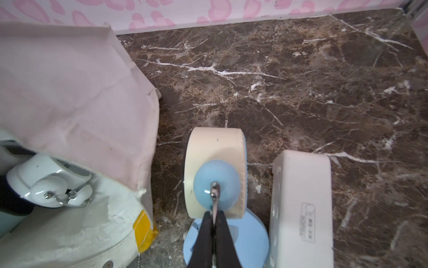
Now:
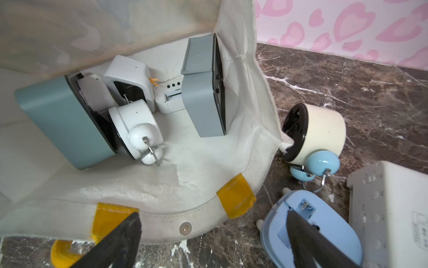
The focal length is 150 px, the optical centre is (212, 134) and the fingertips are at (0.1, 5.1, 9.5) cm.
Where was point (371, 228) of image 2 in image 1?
[274, 224]
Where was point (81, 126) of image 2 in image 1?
out of view
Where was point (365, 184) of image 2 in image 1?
[277, 174]
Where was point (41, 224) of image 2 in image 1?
out of view
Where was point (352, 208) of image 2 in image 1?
[272, 199]
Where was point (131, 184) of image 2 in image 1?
[44, 245]
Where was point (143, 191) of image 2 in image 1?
[57, 247]
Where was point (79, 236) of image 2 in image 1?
out of view
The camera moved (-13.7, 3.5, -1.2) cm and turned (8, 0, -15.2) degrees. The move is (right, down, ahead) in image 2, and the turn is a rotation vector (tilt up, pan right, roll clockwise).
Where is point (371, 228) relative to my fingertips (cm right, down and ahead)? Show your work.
In image 1: (274, 224)
Lens distortion: small
With the camera's turn undone = (274, 224) rotated by (-8, 0, 15.2) degrees = (249, 270)
Shift in x = 249 - 371 = -122 px
Pixels from centre = 249 - 212 = 37 px
Depth = (focal length * move right - pixels from centre * move ahead) / shift = (150 * (-13.7) - 37 * (-1.2)) / (-122) = (-2055 - (-44.4)) / (-122) = -2010.6 / (-122) = 16.5 cm
Right of the camera ~ 17.5 cm
Down from the camera ~ 9.6 cm
Offset = (right, down, depth) - fingertips = (17.5, 9.6, 16.5) - (0.1, 5.1, 9.5) = (17.4, 4.5, 7.0) cm
Between the fingers? no
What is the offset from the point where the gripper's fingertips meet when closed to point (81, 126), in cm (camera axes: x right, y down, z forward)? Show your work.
In image 1: out of view, so can't triangulate
Depth ~ 15.9 cm
Right of the camera = (x - centre x) * depth / focal length = (81 - 212) * 15.9 / 150 = -13.9 cm
Down from the camera = (y - centre y) * depth / focal length = (126 - 134) * 15.9 / 150 = -0.8 cm
Offset = (right, down, depth) - fingertips = (-13.9, -0.8, 15.9) - (0.1, 5.1, 9.5) = (-14.0, -5.9, 6.4) cm
Between the fingers? no
